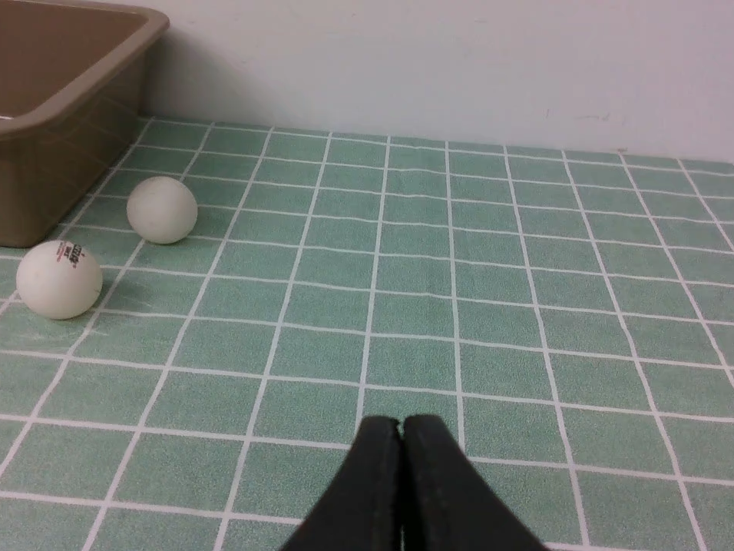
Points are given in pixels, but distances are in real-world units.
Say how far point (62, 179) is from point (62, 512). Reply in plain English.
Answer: About 21.7 centimetres.
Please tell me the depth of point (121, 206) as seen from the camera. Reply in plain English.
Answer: It's 46.4 centimetres away.
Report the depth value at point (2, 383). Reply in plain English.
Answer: Point (2, 383) sits about 32.9 centimetres away.
